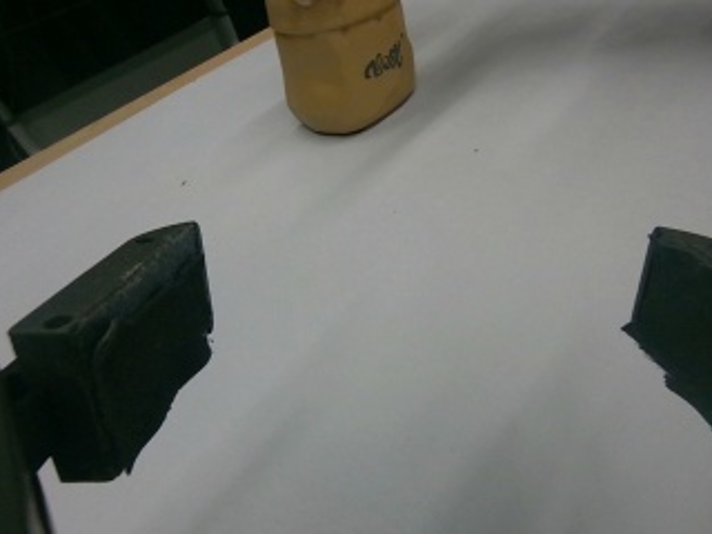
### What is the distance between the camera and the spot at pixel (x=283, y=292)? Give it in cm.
About 20.8 cm.

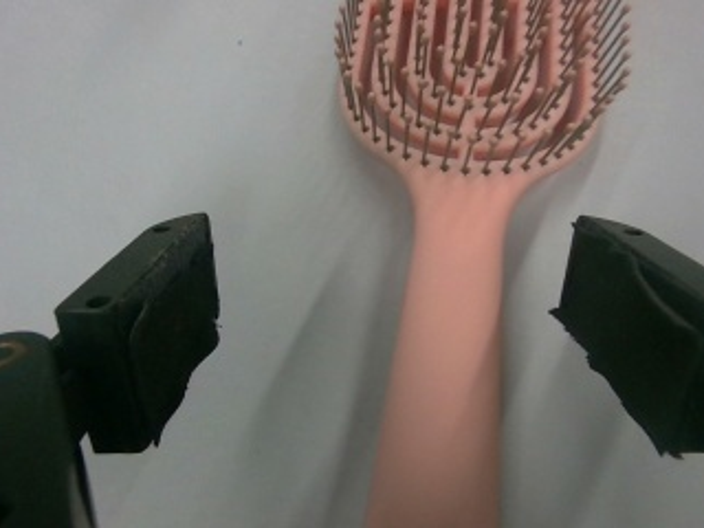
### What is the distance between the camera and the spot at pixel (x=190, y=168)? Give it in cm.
About 14.4 cm.

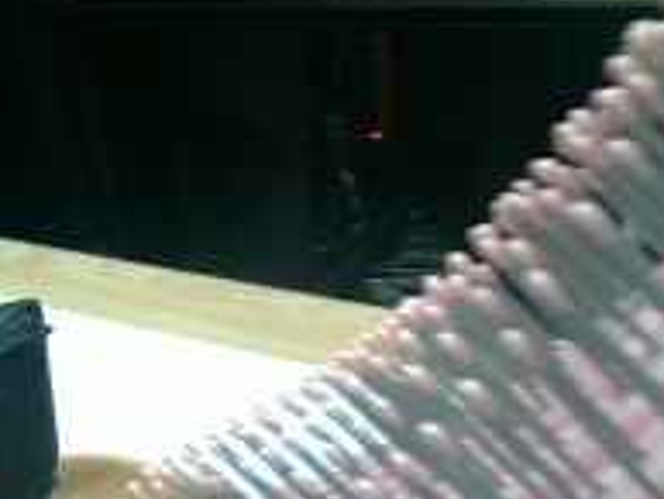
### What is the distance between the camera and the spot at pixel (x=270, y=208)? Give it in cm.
About 158.5 cm.

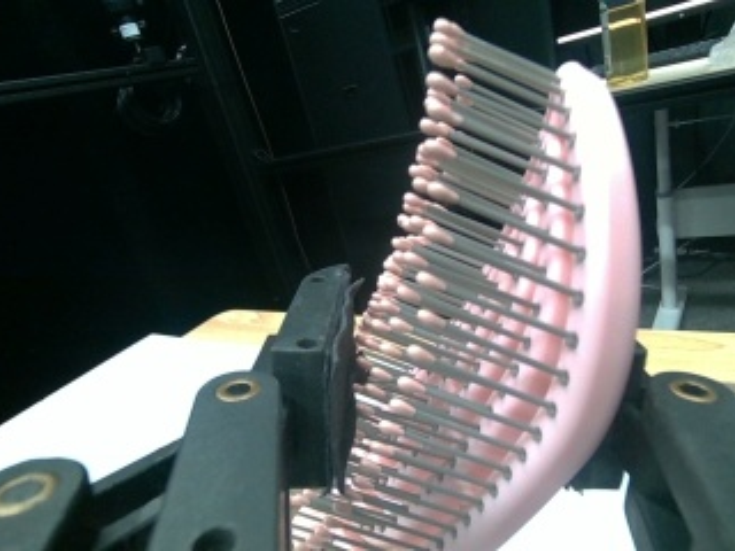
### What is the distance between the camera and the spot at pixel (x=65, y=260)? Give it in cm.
About 112.0 cm.

